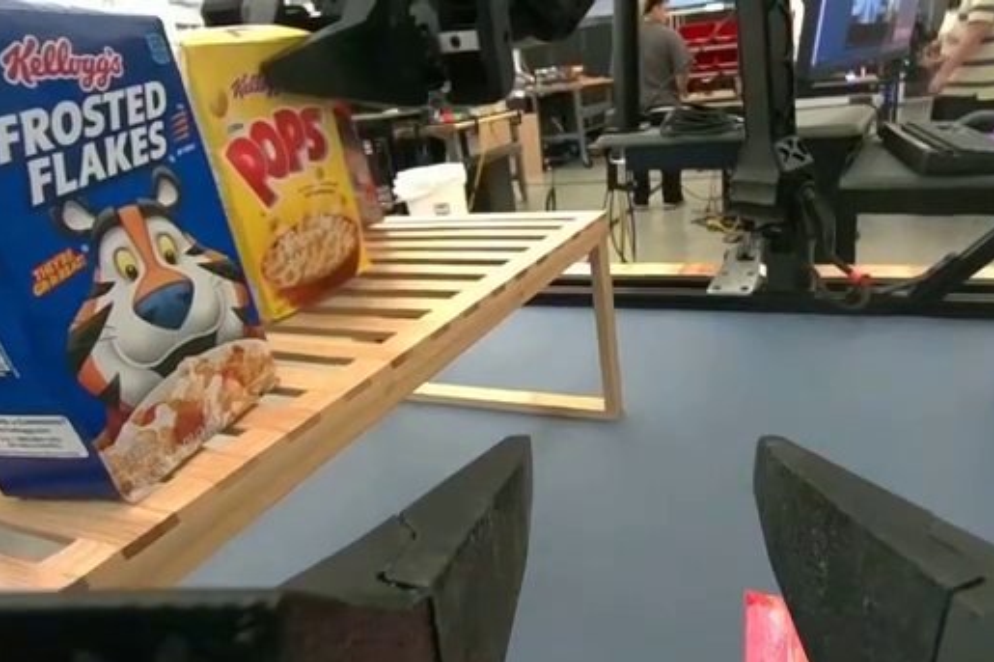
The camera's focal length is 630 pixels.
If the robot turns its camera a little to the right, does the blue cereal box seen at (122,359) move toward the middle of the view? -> no
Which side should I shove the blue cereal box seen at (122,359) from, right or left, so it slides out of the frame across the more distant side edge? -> left
